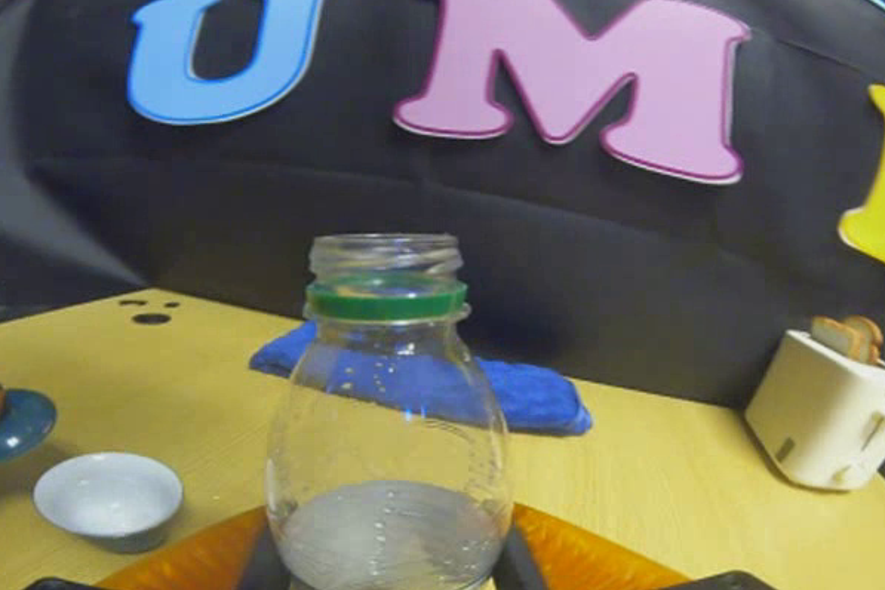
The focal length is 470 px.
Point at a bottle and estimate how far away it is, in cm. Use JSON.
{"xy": [389, 446], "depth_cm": 9.3}
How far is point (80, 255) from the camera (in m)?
0.609
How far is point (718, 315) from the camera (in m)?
0.456
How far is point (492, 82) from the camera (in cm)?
41.0
